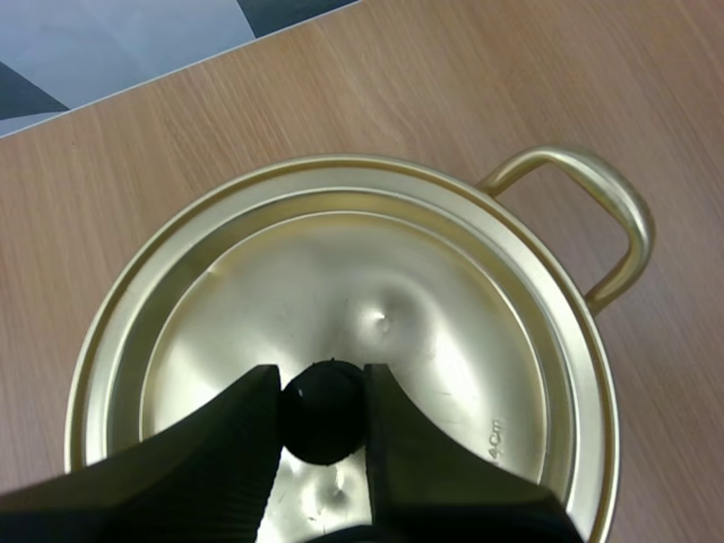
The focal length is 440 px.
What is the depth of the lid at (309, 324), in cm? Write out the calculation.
Actual size ≈ 16.4 cm
Edge pixels: (107, 298), (606, 364)
Size in the image = √((606 - 107)² + (364 - 298)²) = 503 px
Distance from the camera = focal length · actual size / size in the image = 440 · 16.4 / 503 = 14.3 cm
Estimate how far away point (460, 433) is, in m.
0.132
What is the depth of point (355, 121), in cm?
23.3
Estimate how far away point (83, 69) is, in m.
0.279
